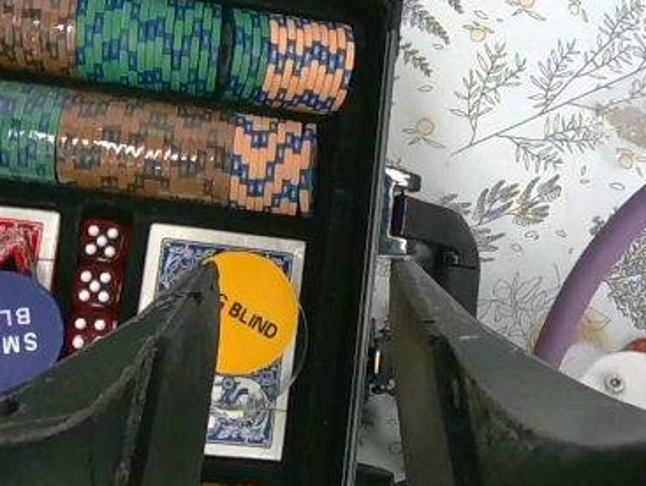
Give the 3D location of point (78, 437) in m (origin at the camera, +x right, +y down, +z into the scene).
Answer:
(-0.022, 0.017, 0.062)

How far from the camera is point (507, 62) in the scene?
0.342m

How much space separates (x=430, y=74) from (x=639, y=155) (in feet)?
0.385

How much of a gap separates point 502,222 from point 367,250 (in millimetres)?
96

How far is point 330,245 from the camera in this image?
0.281m

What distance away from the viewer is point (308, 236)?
0.963ft

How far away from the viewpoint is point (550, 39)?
0.347 meters

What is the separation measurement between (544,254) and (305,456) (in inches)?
6.00

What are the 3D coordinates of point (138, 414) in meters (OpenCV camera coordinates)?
(-0.021, 0.020, 0.081)

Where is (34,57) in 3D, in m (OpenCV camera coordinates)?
(-0.114, -0.073, 0.265)

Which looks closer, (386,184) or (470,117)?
(386,184)

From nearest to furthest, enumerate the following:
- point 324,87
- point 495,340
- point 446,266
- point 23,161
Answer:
1. point 495,340
2. point 23,161
3. point 324,87
4. point 446,266

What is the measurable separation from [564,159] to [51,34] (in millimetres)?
245

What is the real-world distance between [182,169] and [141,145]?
0.059ft

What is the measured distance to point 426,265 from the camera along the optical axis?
0.327 meters

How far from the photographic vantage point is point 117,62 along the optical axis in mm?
269

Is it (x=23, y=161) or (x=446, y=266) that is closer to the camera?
(x=23, y=161)

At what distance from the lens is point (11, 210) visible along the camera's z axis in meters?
0.273

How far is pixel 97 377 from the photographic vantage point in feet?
0.286

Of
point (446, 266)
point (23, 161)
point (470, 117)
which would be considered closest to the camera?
point (23, 161)

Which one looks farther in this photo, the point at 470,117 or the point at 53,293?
the point at 470,117

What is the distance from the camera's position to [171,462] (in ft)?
0.325

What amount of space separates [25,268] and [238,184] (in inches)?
3.56
